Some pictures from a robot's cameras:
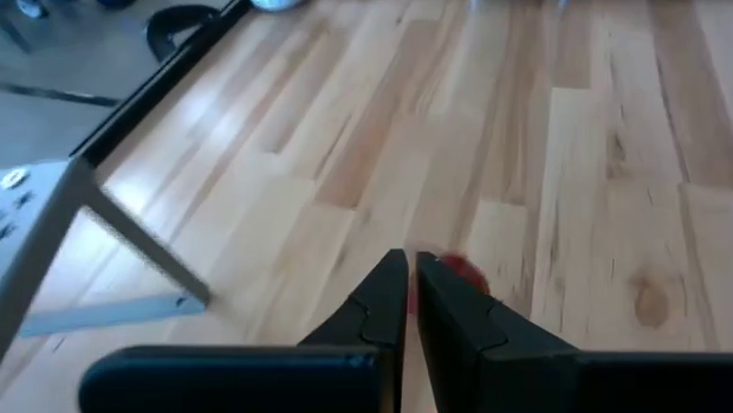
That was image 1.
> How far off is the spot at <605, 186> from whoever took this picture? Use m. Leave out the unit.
0.28
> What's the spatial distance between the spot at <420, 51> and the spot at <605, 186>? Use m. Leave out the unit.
0.24
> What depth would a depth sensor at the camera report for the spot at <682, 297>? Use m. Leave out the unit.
0.22
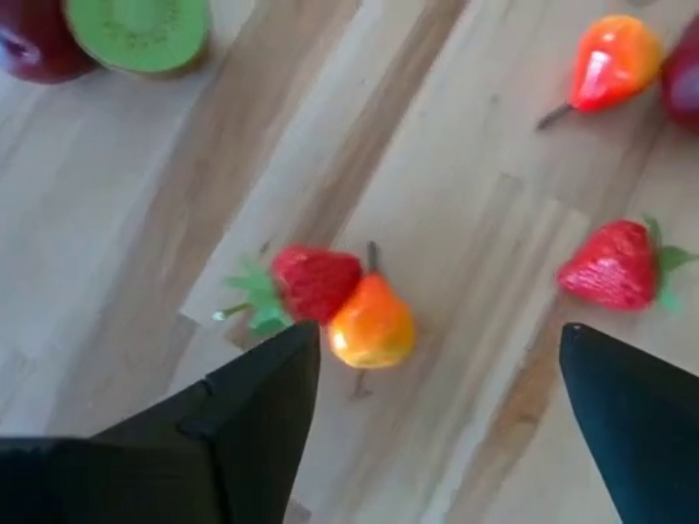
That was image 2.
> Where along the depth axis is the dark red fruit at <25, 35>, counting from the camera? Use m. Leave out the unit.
0.20
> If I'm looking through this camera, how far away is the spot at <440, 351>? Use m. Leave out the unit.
0.18
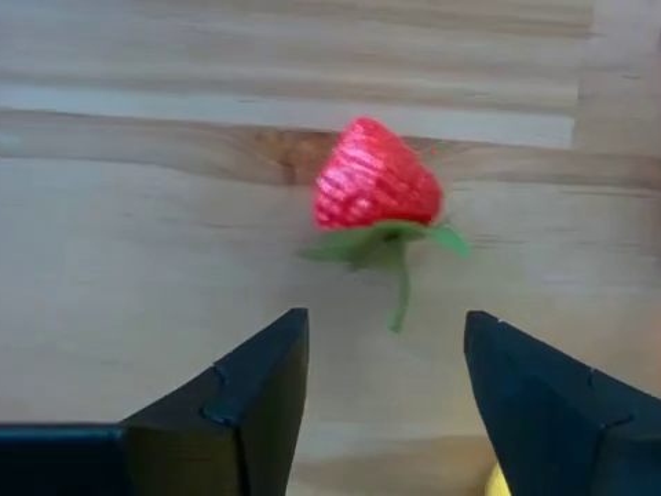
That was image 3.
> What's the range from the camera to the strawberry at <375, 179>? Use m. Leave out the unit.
0.10
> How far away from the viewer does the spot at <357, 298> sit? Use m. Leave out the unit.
0.13
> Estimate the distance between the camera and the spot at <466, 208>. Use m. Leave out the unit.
0.13
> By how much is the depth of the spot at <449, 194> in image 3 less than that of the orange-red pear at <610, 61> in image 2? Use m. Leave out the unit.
0.04
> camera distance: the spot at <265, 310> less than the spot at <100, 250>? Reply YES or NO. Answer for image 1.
YES.
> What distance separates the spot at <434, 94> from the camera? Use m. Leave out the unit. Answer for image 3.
0.12
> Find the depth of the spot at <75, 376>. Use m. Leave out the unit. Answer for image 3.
0.13
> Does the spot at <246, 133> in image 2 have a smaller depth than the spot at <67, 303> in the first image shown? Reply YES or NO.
YES.
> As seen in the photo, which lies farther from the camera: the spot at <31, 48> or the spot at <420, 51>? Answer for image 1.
spot at <31, 48>
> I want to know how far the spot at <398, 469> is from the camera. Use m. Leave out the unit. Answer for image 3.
0.15
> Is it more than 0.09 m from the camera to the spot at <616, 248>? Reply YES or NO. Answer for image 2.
YES.
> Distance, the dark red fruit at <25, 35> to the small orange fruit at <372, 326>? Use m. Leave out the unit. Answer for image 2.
0.18
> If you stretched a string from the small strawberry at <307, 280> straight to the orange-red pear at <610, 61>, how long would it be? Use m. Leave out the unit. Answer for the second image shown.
0.14
